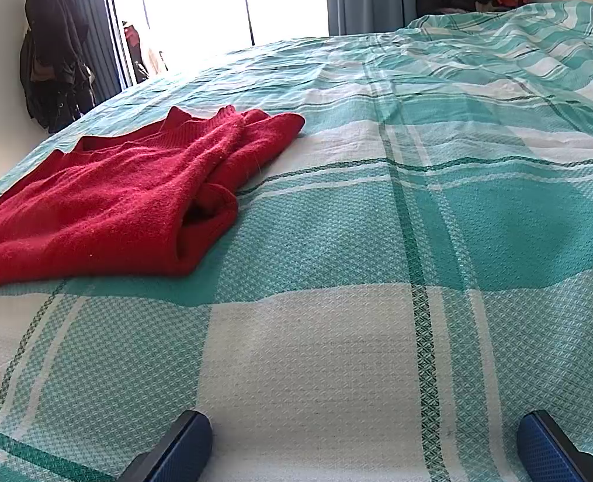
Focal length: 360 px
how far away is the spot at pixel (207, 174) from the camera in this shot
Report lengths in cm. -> About 18.6 centimetres.
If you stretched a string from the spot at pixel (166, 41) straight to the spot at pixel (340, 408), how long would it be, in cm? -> About 340.9 centimetres apart.
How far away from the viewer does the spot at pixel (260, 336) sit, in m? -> It's roughly 0.111 metres from the lens.
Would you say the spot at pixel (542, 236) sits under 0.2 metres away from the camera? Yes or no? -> yes
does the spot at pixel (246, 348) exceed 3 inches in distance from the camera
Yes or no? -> yes
